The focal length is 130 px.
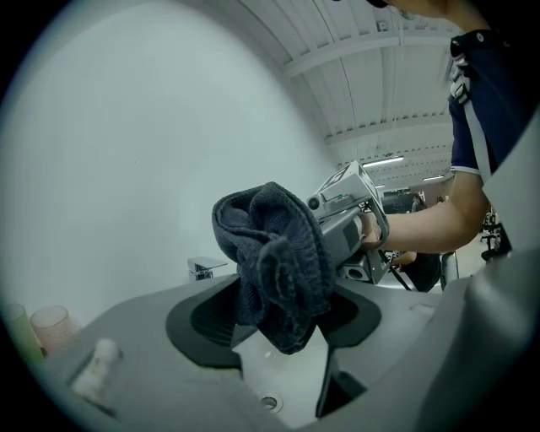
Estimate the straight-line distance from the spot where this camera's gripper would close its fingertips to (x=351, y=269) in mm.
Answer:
98

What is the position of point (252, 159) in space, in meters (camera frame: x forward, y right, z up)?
(0.495, -0.077, 0.223)

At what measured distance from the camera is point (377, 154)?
100.47 inches

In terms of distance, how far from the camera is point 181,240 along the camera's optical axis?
0.838 feet

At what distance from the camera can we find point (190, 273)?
21.0cm

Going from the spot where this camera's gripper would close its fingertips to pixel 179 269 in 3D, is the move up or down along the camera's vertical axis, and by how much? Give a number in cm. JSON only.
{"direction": "down", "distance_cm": 7.4}

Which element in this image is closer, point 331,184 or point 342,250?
point 342,250

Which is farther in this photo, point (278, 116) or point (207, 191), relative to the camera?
point (278, 116)

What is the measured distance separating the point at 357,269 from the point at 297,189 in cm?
73.0

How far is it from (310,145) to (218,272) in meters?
1.49

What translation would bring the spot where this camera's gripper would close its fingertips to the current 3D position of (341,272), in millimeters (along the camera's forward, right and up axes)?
(36, 83, -23)

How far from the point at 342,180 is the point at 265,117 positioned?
0.71 m

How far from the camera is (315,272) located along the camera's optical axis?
0.07 m

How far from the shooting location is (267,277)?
0.07 meters

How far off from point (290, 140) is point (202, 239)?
890 millimetres

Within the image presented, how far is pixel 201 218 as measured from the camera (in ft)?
0.99

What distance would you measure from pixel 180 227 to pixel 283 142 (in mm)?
774

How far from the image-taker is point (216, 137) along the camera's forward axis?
1.190 ft

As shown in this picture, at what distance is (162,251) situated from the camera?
0.21m

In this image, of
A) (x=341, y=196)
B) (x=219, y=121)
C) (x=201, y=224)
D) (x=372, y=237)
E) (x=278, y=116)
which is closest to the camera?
(x=372, y=237)

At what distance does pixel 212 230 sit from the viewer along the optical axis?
1.064 ft

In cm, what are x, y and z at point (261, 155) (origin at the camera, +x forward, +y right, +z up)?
(54.8, -4.3, 26.3)

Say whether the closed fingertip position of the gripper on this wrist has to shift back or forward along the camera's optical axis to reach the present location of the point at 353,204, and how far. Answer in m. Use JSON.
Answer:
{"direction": "forward", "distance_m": 0.023}

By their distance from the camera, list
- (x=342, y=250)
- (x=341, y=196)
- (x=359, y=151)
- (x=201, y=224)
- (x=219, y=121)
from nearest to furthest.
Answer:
(x=342, y=250) → (x=341, y=196) → (x=201, y=224) → (x=219, y=121) → (x=359, y=151)

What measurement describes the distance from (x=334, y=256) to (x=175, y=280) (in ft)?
1.04

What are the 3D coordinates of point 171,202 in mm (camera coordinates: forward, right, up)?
(246, -227, 24)
